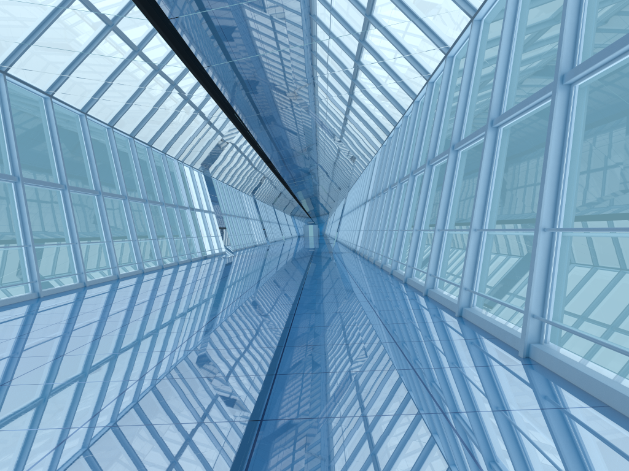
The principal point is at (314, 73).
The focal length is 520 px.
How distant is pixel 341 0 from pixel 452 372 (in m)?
4.63

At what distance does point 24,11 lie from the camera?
6.83 meters

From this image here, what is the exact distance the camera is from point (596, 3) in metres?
40.6

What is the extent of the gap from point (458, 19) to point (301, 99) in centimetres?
420

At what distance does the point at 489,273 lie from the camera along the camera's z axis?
2201 cm

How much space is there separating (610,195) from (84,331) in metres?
33.9

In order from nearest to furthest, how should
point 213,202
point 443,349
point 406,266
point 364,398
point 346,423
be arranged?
point 346,423, point 364,398, point 443,349, point 406,266, point 213,202

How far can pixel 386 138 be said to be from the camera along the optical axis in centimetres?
2085

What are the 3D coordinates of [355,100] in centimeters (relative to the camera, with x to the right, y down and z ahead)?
(104, 67, 1308)

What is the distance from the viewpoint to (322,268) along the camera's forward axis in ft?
46.5

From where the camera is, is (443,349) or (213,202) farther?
(213,202)

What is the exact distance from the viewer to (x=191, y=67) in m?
8.67

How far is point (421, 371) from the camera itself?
3.73 meters

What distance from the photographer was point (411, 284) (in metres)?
9.18

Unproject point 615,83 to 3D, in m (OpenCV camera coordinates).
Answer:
(21.60, 0.72, 37.28)

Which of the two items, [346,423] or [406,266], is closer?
[346,423]

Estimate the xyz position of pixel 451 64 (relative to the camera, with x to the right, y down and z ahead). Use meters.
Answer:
(2.90, -0.19, 11.00)

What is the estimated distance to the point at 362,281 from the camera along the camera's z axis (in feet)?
33.7

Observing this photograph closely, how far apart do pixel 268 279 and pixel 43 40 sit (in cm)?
693

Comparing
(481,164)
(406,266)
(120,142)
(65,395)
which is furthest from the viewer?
(120,142)

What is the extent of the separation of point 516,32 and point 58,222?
4587cm

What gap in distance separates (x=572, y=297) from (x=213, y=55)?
2786cm
